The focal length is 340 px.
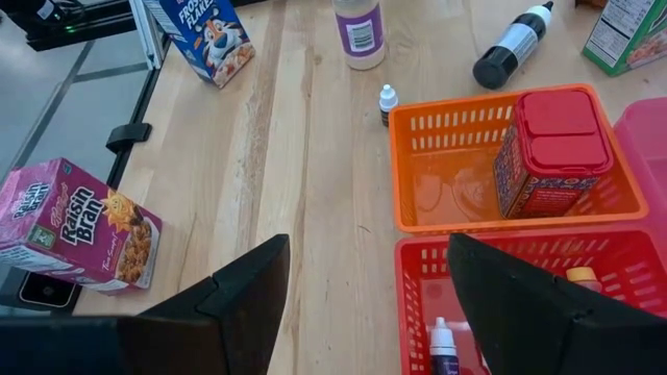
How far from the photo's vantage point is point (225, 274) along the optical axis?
0.247 ft

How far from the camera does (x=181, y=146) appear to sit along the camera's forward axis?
402mm

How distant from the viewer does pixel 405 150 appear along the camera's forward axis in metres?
0.312

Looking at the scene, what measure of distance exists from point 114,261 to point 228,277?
0.875 feet

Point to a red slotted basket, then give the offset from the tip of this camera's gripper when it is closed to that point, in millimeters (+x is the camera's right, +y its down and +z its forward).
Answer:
(421, 300), offset (54, 66, 148)

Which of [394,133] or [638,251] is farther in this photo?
[394,133]

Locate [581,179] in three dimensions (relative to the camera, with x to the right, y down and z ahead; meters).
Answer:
(0.149, -0.006, 0.205)

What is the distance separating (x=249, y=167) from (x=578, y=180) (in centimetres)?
28.9

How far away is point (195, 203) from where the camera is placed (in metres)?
0.356

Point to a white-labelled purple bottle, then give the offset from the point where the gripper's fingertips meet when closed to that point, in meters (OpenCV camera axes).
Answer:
(360,32), offset (0.014, -0.181, 0.239)

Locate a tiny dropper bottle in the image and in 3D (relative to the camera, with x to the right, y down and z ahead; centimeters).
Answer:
(443, 344), at (7.3, 10.5, 22.9)

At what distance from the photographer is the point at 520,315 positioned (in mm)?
71

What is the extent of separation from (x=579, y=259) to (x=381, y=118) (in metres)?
0.206

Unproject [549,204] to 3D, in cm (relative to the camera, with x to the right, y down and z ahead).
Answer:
(14.7, 1.0, 23.2)

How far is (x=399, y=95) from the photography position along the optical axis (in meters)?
0.364

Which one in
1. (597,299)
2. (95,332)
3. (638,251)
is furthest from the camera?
(638,251)

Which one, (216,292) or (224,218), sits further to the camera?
(224,218)

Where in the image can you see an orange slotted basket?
(459, 168)

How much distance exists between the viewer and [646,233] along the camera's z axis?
194 millimetres

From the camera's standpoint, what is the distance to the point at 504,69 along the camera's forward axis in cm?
31.6

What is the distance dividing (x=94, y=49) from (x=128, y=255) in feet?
1.525

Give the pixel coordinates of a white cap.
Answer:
(538, 17)

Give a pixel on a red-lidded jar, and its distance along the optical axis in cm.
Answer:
[547, 151], 20.6 cm
